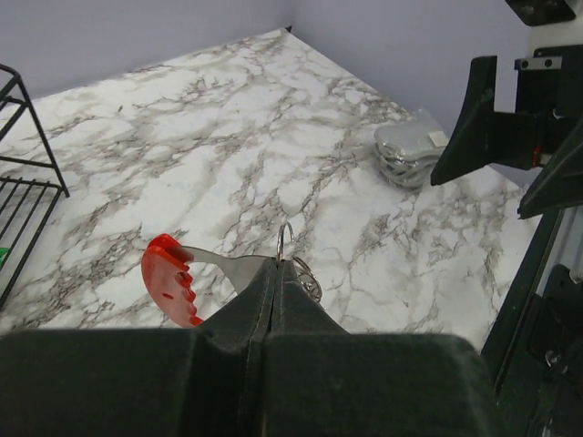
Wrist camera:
How far would I have to move to get from the spot at (61, 70) to the spot at (520, 54) in a straight line?
A) 76.9 centimeters
B) 150.5 centimeters
C) 294.9 centimeters
D) 577.5 centimeters
A) 76.9 centimeters
How far would I have to move to get from the spot at (417, 25) to the spot at (332, 326) in a straight line?
A) 79.8 centimeters
B) 170.8 centimeters
A) 79.8 centimeters
How far would I have to move to get from the spot at (326, 328) to the spot at (230, 86) in a straight line?
A) 195.3 centimeters
B) 66.2 centimeters
C) 38.6 centimeters
D) 113.7 centimeters
B) 66.2 centimeters
Do you think the spot at (326, 328) or the spot at (199, 211) is closer to the camera?
A) the spot at (199, 211)
B) the spot at (326, 328)
B) the spot at (326, 328)
Would you say the spot at (332, 326) sits under 4.5 centimeters away from the camera?
A) No
B) Yes
A) No
What's the distance from my viewpoint to the spot at (520, 54)?
A) 37.4 centimeters
B) 62.9 centimeters
C) 105.8 centimeters
B) 62.9 centimeters
